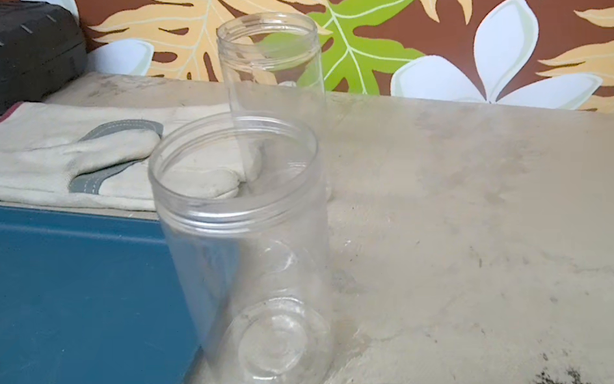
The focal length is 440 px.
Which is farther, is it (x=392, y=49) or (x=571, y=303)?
(x=392, y=49)

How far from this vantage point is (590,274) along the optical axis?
25.8 centimetres

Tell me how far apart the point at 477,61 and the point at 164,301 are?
371mm

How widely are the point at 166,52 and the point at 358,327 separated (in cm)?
41.2

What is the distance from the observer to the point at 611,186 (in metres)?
0.326

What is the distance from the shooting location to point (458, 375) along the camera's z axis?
8.64 inches

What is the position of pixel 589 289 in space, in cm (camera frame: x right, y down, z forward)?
(17.9, 5.8, 25.0)

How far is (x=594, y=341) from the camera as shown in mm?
223

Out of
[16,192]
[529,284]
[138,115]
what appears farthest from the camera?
[138,115]

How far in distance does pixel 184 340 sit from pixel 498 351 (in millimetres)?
170

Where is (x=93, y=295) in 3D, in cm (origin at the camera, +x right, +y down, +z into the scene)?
(-12.0, 5.6, 28.5)

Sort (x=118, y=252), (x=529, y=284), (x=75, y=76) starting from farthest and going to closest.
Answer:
(x=75, y=76), (x=118, y=252), (x=529, y=284)

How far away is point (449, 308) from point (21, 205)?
31.3 cm

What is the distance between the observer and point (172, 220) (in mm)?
165

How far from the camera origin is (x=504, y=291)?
0.841ft

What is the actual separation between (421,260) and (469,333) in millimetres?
59

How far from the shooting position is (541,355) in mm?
221

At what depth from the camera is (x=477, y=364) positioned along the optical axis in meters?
0.223

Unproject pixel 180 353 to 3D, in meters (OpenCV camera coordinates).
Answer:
(-0.062, 0.078, 0.245)

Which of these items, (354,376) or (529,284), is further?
(529,284)

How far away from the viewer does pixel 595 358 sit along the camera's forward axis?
0.704ft

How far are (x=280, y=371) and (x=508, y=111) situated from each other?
0.355 m

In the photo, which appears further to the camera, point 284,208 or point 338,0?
point 338,0
